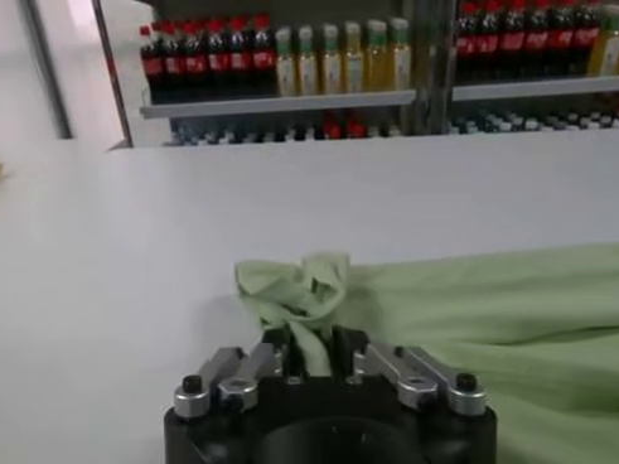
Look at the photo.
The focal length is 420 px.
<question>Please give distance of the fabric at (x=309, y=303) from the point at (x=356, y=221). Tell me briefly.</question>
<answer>Estimated: 128mm.</answer>
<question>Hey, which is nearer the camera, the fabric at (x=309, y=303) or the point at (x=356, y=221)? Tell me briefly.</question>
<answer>Should be the fabric at (x=309, y=303).</answer>
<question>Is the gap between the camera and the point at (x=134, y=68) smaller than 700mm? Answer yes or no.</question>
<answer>No.</answer>
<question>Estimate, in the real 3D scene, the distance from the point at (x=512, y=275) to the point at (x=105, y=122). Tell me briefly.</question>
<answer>approx 2238mm</answer>
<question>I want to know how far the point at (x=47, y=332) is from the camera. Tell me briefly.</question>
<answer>Close to 251mm.</answer>
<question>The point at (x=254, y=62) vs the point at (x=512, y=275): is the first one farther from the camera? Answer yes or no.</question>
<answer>Yes.</answer>
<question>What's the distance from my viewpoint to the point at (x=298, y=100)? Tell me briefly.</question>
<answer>1320mm, roughly.</answer>
